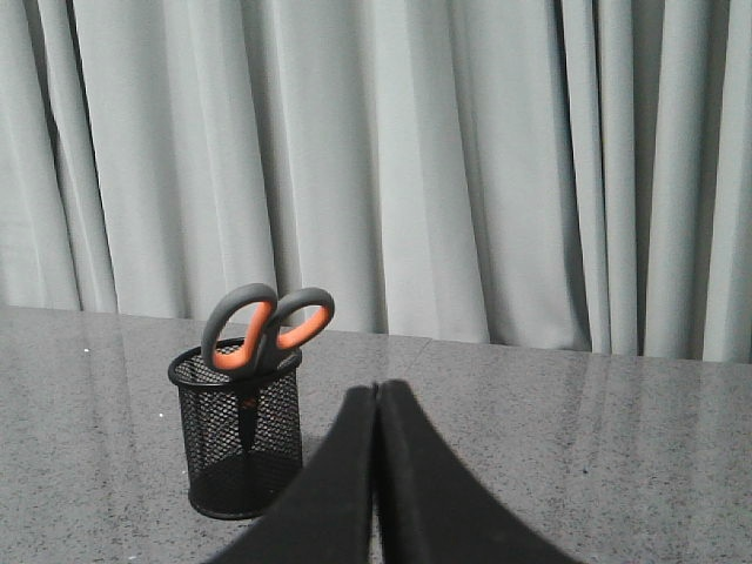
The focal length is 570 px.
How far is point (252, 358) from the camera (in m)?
0.348
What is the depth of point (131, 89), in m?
0.781
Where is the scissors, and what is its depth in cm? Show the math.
Position in the image: (264, 347)
Endpoints: (209, 366), (302, 289)
Apparent span = √((302 − 209)² + (366 − 289)²) = 121 px
Real span ≈ 7.1 cm
Depth = focal length × real span ÷ apparent span = 570 × 7.1 ÷ 121 = 33.4 cm
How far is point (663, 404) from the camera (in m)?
0.516
